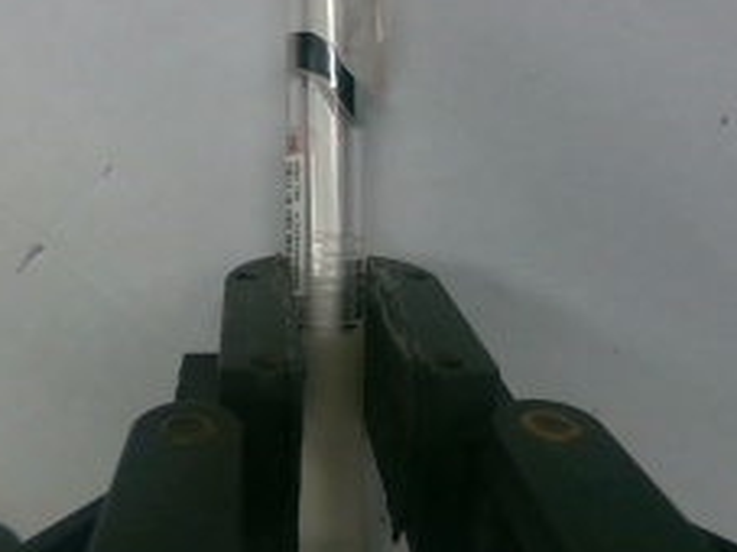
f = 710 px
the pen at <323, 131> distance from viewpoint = 90 mm
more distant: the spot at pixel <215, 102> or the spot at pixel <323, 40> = The spot at pixel <215, 102>
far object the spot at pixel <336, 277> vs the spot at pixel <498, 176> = The spot at pixel <498, 176>
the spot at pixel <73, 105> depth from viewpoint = 109 mm
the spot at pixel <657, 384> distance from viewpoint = 114 mm
